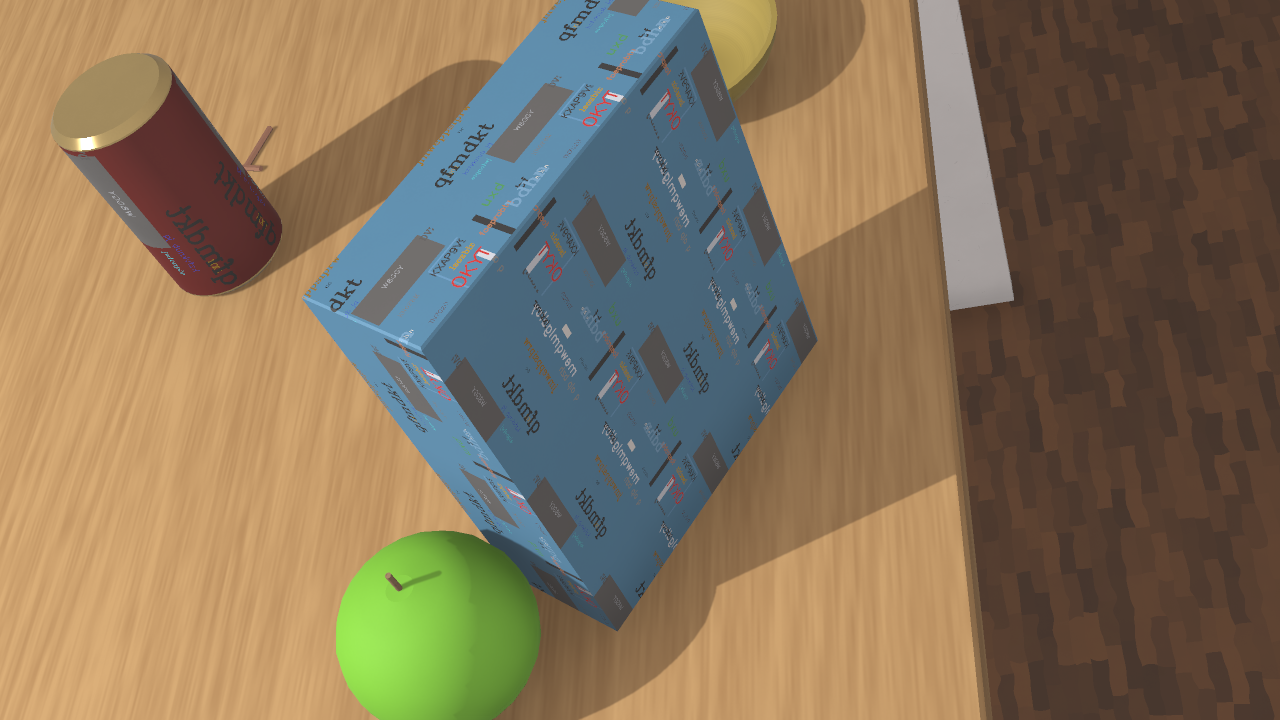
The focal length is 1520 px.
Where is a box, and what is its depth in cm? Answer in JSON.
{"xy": [579, 299], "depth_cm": 52.6}
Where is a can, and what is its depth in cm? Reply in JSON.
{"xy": [167, 173], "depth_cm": 74.8}
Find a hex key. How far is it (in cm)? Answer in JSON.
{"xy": [257, 151], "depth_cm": 87.9}
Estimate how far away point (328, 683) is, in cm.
64.7
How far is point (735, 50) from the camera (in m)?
0.800
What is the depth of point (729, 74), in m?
0.791
